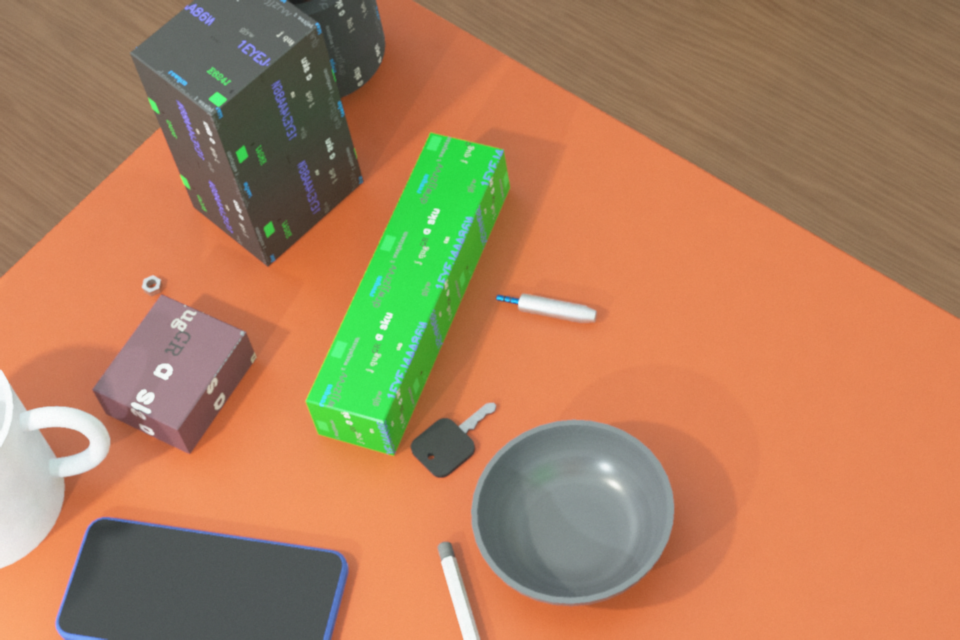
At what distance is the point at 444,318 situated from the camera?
3.440ft

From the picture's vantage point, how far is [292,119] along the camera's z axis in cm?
103.2

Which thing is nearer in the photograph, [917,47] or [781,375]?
[781,375]

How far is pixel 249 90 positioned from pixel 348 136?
10.3cm

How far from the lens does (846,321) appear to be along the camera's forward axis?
103.7 centimetres

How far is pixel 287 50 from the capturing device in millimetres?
995

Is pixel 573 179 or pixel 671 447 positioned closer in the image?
pixel 671 447

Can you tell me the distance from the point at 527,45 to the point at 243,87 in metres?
1.291

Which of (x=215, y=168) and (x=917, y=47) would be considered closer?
(x=215, y=168)

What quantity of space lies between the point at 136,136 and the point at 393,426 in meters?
1.308

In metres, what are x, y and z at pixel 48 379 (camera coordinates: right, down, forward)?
(-0.238, 0.033, 1.074)

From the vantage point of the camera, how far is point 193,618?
0.980 m

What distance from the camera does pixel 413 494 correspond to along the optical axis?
1012 mm

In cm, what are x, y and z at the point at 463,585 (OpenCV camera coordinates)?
(-0.8, 13.3, 97.7)

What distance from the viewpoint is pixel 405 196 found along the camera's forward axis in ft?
3.496

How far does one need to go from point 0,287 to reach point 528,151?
12.25 inches

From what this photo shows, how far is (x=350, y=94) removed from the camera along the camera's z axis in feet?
3.792
